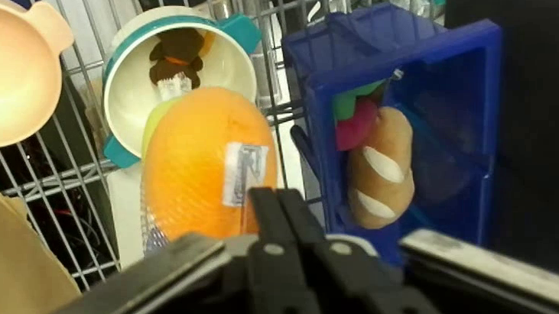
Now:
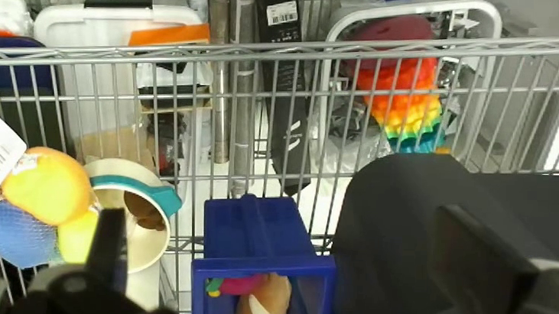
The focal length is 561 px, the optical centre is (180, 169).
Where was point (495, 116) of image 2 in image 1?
out of view
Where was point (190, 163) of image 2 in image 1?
hidden
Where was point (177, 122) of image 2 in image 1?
hidden
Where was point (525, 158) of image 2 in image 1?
out of view
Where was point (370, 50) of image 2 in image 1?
out of view
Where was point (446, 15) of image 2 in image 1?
out of view
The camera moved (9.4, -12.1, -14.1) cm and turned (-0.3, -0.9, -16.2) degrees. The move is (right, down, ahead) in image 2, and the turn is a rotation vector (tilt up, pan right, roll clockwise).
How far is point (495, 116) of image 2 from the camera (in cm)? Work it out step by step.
Match in image 1: out of view, so can't triangulate
Depth ≈ 102.1 cm
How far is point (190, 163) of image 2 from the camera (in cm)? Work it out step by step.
Match in image 1: hidden, so can't triangulate
Depth ≈ 108.9 cm
